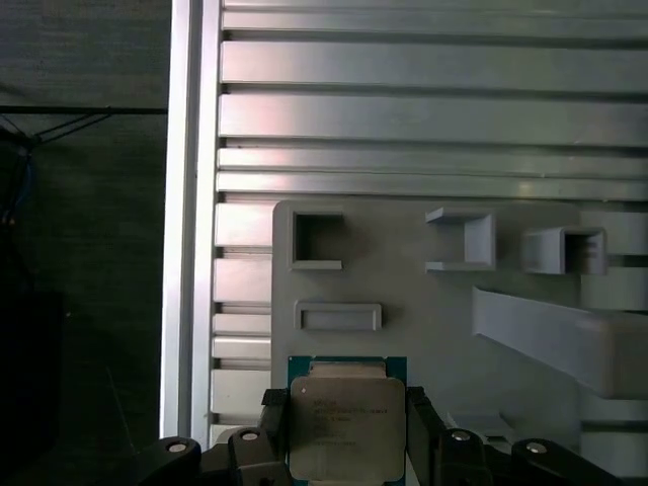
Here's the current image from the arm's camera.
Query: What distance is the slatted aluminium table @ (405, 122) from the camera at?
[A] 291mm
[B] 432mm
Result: [A]
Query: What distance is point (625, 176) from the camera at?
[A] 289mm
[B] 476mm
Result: [A]
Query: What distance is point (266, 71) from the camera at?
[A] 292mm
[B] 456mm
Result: [A]
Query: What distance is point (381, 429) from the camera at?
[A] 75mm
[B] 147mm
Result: [B]
